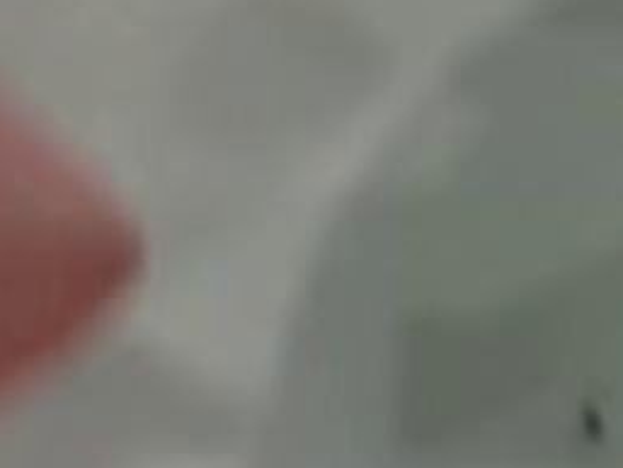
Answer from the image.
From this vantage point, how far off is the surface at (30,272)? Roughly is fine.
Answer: Roughly 0.25 m.
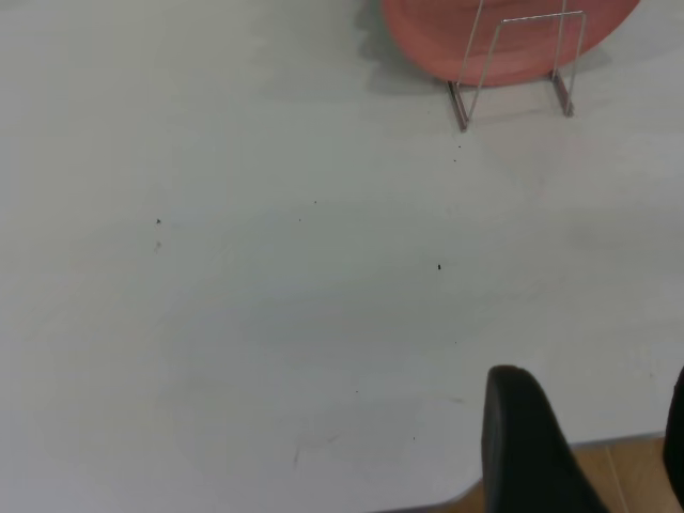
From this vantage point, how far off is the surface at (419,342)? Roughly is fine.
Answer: Roughly 0.45 m.
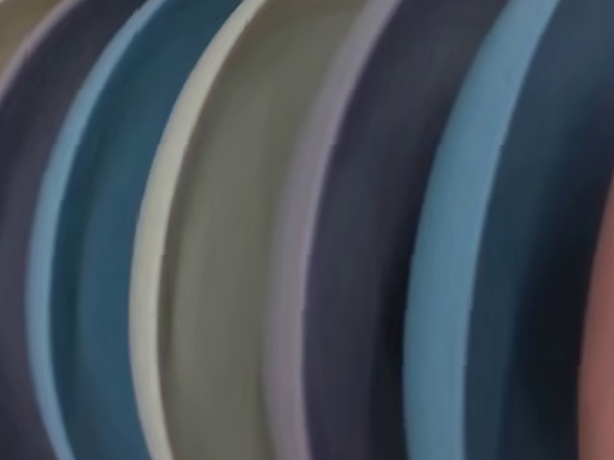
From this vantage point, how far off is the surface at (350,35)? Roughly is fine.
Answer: Roughly 0.22 m.
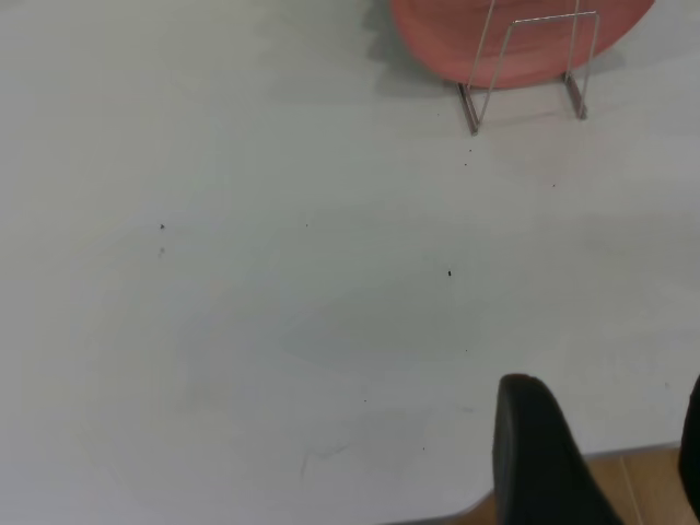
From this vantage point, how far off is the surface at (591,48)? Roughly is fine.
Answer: Roughly 0.52 m.
